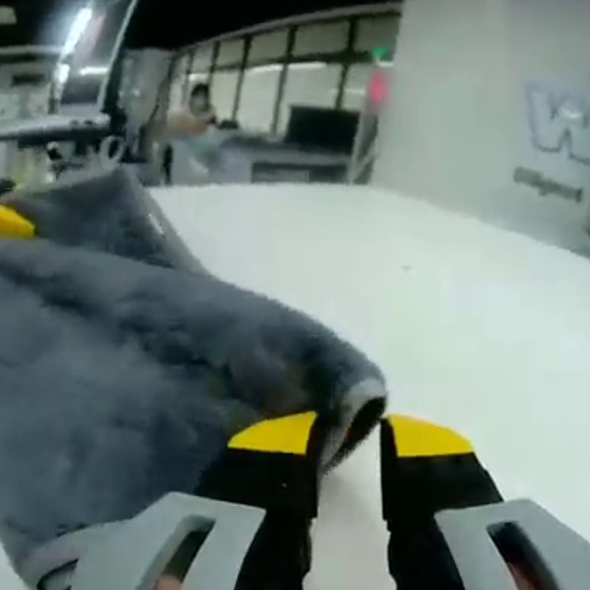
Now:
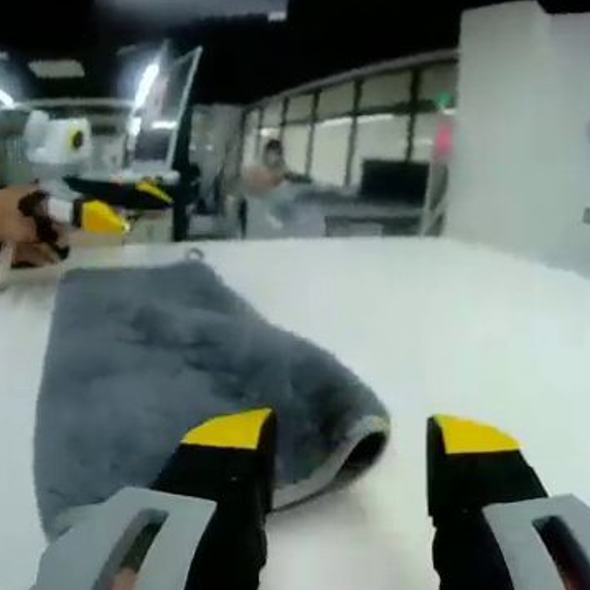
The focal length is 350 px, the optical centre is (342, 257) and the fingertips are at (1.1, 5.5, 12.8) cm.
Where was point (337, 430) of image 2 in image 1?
[332, 398]
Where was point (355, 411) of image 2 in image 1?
[348, 374]
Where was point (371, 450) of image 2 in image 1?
[369, 418]
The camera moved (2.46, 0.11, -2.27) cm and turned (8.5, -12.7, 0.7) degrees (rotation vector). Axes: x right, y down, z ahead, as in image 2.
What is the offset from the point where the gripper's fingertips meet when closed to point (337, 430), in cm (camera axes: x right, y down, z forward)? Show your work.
In image 1: (332, 398)
Lens distortion: large, but it has little effect on this depth
Corrected for the turn = (332, 398) rotated by (-8.5, 12.7, -0.7) degrees = (415, 466)
Disparity in x = 415 - 337 = 78 px
Pixels from centre = 415 - 342 = 73 px
Depth = (focal length × move right - pixels from centre × move ahead) / disparity = (350 × 2.46 - 73 × (-2.27)) / 78 = (861 - (-165.71)) / 78 = 1026.71 / 78 = 13.2 cm
Right of the camera ≈ -0.2 cm
Down from the camera ≈ 7.2 cm
Offset = (right, down, depth) - fingertips = (-0.2, 7.2, 13.2) - (1.1, 5.5, 12.8) = (-1.3, 1.7, 0.4) cm
If I closed now, would that point be between the fingertips? maybe
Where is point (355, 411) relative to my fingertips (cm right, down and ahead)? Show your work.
In image 1: (348, 374)
Lens distortion: small
Corrected for the turn = (348, 374) rotated by (-8.5, 12.7, -0.7) degrees = (432, 440)
Disparity in x = 432 - 355 = 77 px
Pixels from centre = 432 - 342 = 90 px
Depth = (focal length × move right - pixels from centre × move ahead) / disparity = (350 × 2.46 - 90 × (-2.27)) / 77 = (861 - (-204.3)) / 77 = 1065.3 / 77 = 13.8 cm
Right of the camera ≈ 0.5 cm
Down from the camera ≈ 6.5 cm
Offset = (right, down, depth) - fingertips = (0.5, 6.5, 13.8) - (1.1, 5.5, 12.8) = (-0.6, 1.0, 1.0) cm
If I closed now, would that point be between the fingertips? maybe
